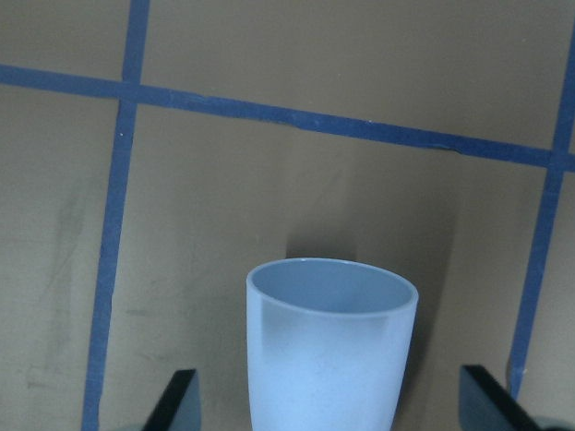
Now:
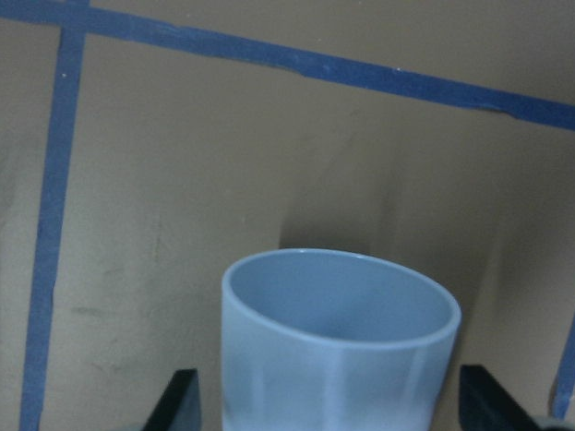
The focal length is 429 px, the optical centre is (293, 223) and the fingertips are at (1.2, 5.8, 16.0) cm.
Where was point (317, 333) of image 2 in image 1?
[317, 309]
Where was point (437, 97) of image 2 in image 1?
[400, 140]
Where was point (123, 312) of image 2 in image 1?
[166, 312]
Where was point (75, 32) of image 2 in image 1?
[129, 103]
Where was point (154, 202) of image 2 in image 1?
[189, 227]
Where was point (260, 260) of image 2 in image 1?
[272, 267]
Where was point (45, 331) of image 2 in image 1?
[105, 330]
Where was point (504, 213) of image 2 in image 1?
[457, 225]
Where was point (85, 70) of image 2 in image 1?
[137, 130]
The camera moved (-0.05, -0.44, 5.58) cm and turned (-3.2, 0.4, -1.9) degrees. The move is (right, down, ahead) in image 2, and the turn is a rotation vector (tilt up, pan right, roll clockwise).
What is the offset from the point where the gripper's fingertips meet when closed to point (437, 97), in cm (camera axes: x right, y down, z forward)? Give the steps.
Match in image 1: (400, 140)
Lens distortion: small
Without the rotation = (400, 140) rotated by (3.2, -0.4, 1.9) degrees = (401, 119)
Disparity in x = 401 − 437 = -36 px
Pixels from centre = 401 − 293 = 108 px
Depth = (focal length × move right − pixels from centre × move ahead) ÷ disparity = (429 × (-0.05) − 108 × 5.58) ÷ (-36) = (-21.45 − 602.64) ÷ (-36) = -624.09 ÷ (-36) = 17.3 cm
Right of the camera = (x − centre x) × depth ÷ focal length = (437 − 293) × 17.3 ÷ 429 = 5.8 cm
Down from the camera = (y − centre y) × depth ÷ focal length = (97 − 223) × 17.3 ÷ 429 = -5.1 cm
From the fingertips = (right, down, depth) − fingertips = (5.8, -5.1, 17.3) − (1.2, 5.8, 16.0) = (4.6, -10.9, 1.3) cm
Is that point where the fingertips would close? no
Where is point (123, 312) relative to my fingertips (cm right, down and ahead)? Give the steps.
Match in image 1: (166, 312)
Lens distortion: small
Without the rotation = (166, 312) rotated by (3.2, -0.4, 1.9) degrees = (162, 283)
Disparity in x = 162 − 123 = 39 px
Pixels from centre = 162 − 293 = -131 px
Depth = (focal length × move right − pixels from centre × move ahead) ÷ disparity = (429 × (-0.05) − (-131) × 5.58) ÷ 39 = (-21.45 − (-730.98)) ÷ 39 = 709.53 ÷ 39 = 18.2 cm
Right of the camera = (x − centre x) × depth ÷ focal length = (123 − 293) × 18.2 ÷ 429 = -7.2 cm
Down from the camera = (y − centre y) × depth ÷ focal length = (312 − 223) × 18.2 ÷ 429 = 3.8 cm
From the fingertips = (right, down, depth) − fingertips = (-7.2, 3.8, 18.2) − (1.2, 5.8, 16.0) = (-8.4, -2.0, 2.2) cm
Is that point where the fingertips would close? no
